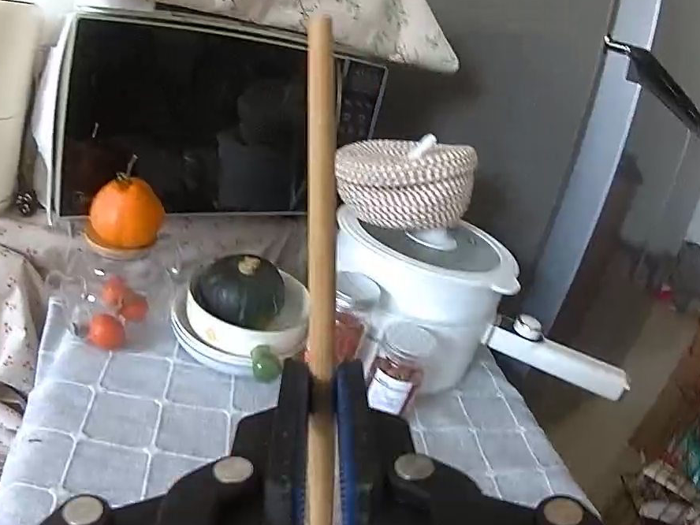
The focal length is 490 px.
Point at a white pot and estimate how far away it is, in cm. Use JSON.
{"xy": [444, 281], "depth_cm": 49.6}
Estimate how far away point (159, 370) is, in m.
0.510
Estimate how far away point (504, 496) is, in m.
0.447
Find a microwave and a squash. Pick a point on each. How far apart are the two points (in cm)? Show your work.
Microwave: pixel (191, 99), depth ~ 55.2 cm
Squash: pixel (239, 288), depth ~ 53.4 cm
Offset in the image plane ~ 23.3 cm
Depth offset = 55.2 - 53.4 = 1.8 cm
Distance = sqrt(offset in the image plane**2 + depth offset**2) = sqrt(23.3**2 + 1.8**2) = 23.4 cm
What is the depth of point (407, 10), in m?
0.618
